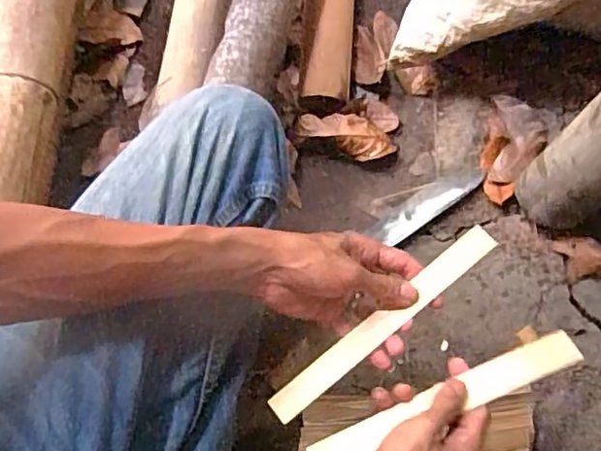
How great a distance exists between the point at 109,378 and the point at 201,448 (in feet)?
0.363

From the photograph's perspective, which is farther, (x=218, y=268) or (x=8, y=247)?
(x=218, y=268)

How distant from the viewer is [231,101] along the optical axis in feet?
1.612

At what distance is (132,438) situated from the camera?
442mm

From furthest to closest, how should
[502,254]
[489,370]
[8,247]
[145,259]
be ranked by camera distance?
[502,254]
[489,370]
[145,259]
[8,247]

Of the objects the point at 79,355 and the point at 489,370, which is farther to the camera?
the point at 489,370

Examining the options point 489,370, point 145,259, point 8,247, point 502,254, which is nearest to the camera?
point 8,247

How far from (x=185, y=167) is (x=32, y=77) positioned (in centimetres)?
25.1

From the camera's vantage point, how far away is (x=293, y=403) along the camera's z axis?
0.487 m

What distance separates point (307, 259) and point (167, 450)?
0.184m

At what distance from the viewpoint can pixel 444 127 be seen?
736 millimetres

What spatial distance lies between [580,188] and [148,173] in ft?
1.383

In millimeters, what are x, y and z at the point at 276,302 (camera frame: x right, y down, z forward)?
(-19, 60, 474)

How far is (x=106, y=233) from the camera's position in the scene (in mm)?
401

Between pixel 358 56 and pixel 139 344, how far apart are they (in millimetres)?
470

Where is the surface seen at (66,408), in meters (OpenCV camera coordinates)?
(-0.159, 0.124, 0.411)

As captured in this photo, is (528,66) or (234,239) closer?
(234,239)

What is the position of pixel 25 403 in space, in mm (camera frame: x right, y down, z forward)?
(-191, 124, 420)

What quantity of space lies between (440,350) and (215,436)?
0.275m

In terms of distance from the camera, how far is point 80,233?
39.2 cm

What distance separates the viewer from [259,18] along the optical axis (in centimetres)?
63.3

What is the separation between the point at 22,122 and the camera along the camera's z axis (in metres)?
0.599

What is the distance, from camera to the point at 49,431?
0.406 m
